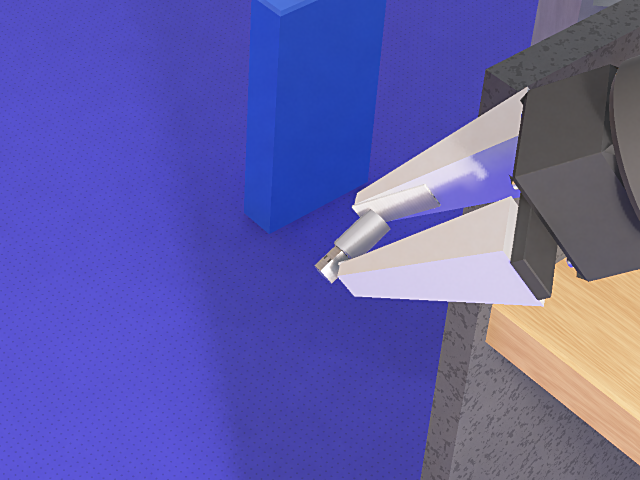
| the plug at (353,243) depth (from camera) | 0.63 m |
| the point at (376,262) distance from lens | 0.61 m |
| closer: the point at (230,142) or the point at (145,442) | the point at (145,442) |
| depth to the point at (167,231) | 2.04 m |
| the point at (230,142) ↔ the plug at (353,243) distance | 1.56 m |
| the point at (342,429) depth | 1.81 m |
| 3D distance between the point at (167,231) and the point at (145,442) | 0.35 m |
| the point at (376,262) ↔ the point at (342,429) distance | 1.22 m |
